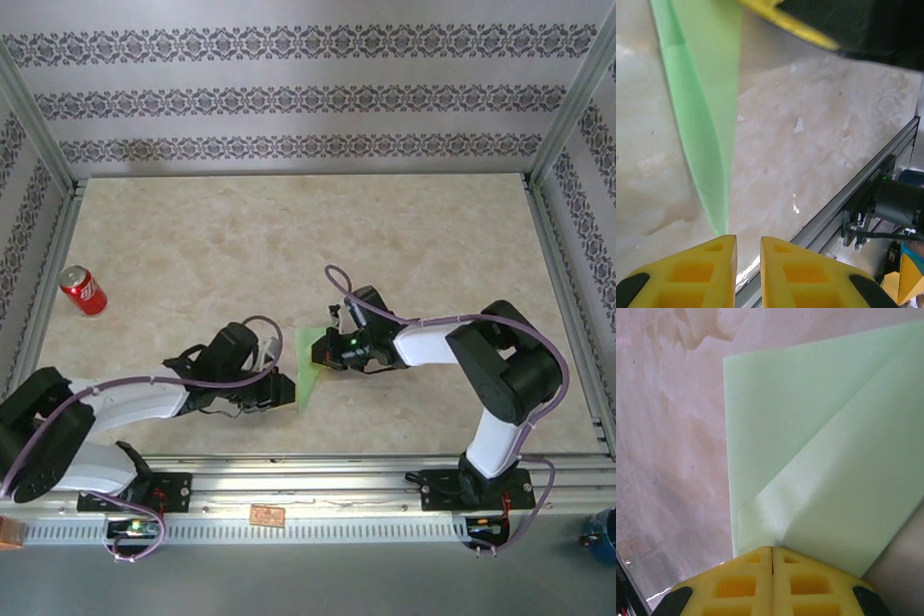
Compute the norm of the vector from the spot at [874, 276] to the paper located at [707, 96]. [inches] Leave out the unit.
27.6

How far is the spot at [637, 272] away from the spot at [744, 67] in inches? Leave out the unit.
4.1

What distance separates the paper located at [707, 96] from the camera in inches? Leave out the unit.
4.6

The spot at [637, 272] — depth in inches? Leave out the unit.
2.4

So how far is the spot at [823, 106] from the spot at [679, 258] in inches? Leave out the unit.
6.9

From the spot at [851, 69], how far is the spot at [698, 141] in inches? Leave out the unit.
7.1

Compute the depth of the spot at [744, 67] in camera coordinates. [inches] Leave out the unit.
5.2

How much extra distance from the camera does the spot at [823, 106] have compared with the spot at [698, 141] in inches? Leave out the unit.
3.8

